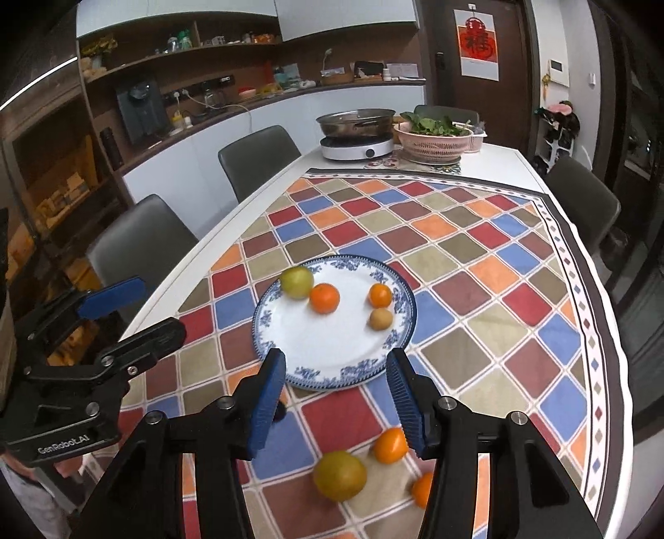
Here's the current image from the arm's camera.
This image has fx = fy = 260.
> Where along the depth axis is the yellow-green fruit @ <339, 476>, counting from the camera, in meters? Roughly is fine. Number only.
0.17
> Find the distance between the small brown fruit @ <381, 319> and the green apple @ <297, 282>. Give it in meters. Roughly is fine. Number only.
0.12
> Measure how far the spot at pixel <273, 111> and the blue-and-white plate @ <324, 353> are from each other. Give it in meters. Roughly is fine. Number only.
1.59
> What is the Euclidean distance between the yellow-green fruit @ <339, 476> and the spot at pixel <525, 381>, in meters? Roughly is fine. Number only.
0.23
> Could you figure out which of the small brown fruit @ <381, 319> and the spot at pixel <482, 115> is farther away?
spot at pixel <482, 115>
